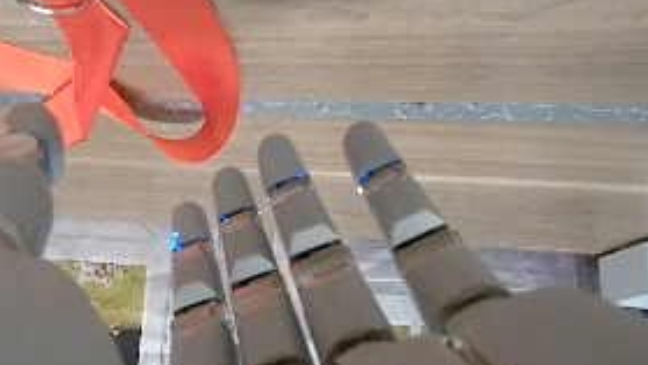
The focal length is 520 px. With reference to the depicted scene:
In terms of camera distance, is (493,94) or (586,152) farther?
(586,152)

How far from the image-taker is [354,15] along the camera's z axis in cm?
25.4

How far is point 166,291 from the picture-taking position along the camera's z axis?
52.5cm

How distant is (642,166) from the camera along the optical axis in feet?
1.33

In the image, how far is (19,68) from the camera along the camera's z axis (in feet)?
0.88

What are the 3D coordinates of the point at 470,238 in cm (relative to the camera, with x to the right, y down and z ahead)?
(13.2, 5.3, 56.3)

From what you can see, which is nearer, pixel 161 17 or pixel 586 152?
pixel 161 17

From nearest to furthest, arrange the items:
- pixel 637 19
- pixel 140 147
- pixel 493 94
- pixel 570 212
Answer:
pixel 637 19 → pixel 493 94 → pixel 140 147 → pixel 570 212

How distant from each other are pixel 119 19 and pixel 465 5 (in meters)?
0.15

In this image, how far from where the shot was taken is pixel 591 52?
288mm

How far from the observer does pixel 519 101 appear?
1.073 ft

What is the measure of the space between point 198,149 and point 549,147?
0.715 ft

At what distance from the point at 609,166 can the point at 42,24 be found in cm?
36.2

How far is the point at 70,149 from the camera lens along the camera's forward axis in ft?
1.23

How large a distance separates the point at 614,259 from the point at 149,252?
44.8 cm

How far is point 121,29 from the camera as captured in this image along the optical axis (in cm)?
24.6

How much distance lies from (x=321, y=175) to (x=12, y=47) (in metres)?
0.24

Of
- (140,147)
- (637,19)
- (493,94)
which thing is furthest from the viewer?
(140,147)

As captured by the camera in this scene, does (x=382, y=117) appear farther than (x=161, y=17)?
Yes

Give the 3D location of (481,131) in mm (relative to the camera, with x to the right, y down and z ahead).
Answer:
(88, -26, 357)

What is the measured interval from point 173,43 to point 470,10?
13.3 centimetres

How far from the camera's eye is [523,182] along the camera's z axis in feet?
1.42

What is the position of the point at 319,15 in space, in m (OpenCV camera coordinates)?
(-0.005, -0.069, 0.252)
